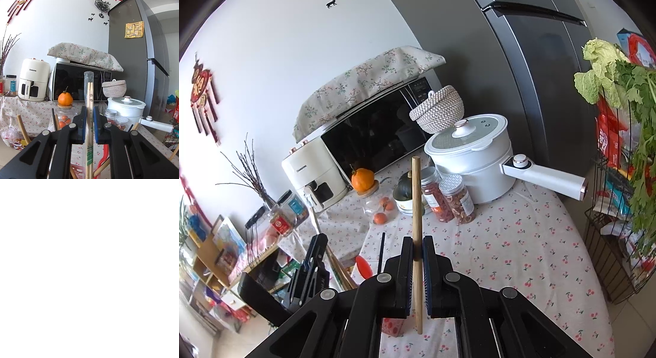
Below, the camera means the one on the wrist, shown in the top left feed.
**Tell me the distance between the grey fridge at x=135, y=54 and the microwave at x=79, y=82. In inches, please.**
The distance is about 22.0in.

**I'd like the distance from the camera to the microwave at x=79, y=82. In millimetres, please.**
Roughly 587mm from the viewpoint.

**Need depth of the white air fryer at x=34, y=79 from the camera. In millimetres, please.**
Looks like 483mm.

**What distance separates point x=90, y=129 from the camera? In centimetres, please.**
10.6cm, roughly.

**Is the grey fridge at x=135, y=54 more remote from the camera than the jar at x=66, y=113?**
yes

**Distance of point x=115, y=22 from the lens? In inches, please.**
Roughly 33.9in.

